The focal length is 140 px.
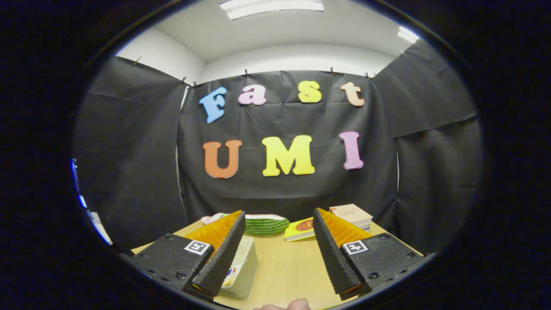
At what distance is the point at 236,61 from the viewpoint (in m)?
1.118

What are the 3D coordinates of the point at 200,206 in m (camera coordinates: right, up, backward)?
(-0.640, -0.462, -0.928)

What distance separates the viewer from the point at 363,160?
90.0 centimetres

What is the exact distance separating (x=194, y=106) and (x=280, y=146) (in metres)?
0.865

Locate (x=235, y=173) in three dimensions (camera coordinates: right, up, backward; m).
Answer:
(-0.309, -0.137, -0.930)

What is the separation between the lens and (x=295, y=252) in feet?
1.533

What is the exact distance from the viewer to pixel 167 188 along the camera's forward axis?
2.599ft

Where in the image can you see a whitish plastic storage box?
(241, 269)

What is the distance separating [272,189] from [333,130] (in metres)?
0.640

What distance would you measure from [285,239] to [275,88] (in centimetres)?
117.7

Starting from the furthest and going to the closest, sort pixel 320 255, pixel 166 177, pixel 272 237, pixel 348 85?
pixel 348 85 → pixel 166 177 → pixel 272 237 → pixel 320 255

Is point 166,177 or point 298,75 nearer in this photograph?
point 166,177

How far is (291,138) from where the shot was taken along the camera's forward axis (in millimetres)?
941

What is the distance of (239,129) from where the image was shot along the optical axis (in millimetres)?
963

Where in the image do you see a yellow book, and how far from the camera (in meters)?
[300, 229], 0.619 meters

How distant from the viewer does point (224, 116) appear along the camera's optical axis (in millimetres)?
975

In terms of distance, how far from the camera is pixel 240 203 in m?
0.897

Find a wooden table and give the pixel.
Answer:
(288, 267)

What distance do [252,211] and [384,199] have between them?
106.0 centimetres

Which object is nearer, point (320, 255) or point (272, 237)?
point (320, 255)
